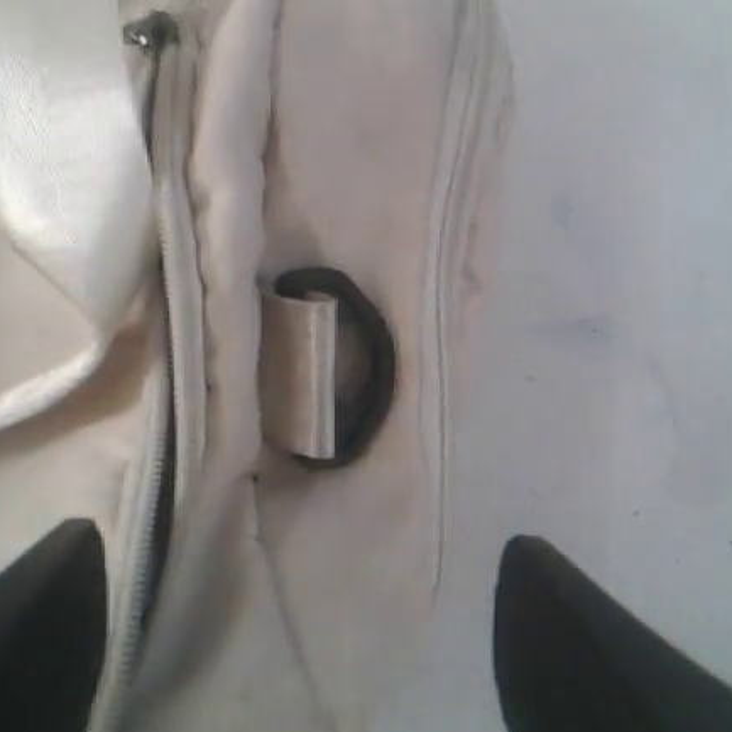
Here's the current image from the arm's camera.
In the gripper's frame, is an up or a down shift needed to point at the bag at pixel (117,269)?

Up

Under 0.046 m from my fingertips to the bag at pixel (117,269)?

No

